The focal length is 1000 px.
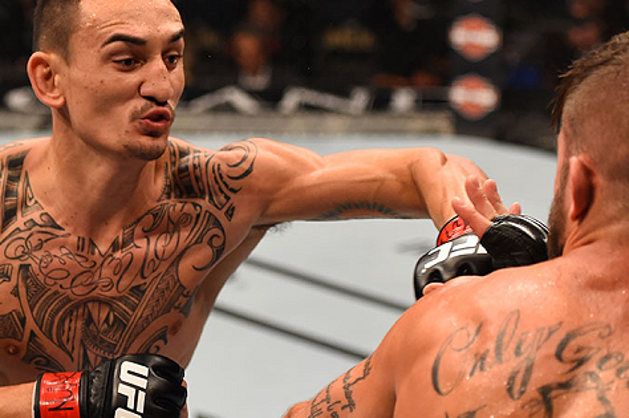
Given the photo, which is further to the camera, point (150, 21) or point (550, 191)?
point (550, 191)

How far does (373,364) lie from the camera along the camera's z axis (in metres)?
1.54

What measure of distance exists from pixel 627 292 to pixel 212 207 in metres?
1.19

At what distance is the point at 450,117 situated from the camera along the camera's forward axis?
859 centimetres

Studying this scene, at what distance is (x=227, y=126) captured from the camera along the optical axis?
8.42 metres

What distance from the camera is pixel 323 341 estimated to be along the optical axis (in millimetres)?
4136

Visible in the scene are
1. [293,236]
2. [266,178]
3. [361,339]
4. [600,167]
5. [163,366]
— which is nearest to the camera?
[600,167]

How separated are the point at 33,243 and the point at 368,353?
205 cm

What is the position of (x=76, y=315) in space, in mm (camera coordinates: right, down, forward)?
(-530, 236, 2197)

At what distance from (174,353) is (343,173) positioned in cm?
60

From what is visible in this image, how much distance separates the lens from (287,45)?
9024 mm

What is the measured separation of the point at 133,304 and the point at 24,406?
398 millimetres

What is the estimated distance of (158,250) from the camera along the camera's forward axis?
7.42ft

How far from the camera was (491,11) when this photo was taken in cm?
820

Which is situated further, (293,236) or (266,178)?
(293,236)

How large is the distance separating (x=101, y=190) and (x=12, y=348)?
1.31ft

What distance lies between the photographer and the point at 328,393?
164 cm

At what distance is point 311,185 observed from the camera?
2.41m

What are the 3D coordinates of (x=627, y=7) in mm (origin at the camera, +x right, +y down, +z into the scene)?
(2724, -1761, 8854)

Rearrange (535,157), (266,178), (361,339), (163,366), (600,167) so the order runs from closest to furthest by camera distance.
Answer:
(600,167)
(163,366)
(266,178)
(361,339)
(535,157)

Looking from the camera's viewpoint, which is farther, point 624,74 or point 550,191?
point 550,191

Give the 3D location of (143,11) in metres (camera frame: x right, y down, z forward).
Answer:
(-0.36, -0.42, 2.12)

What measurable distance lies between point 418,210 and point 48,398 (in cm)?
101
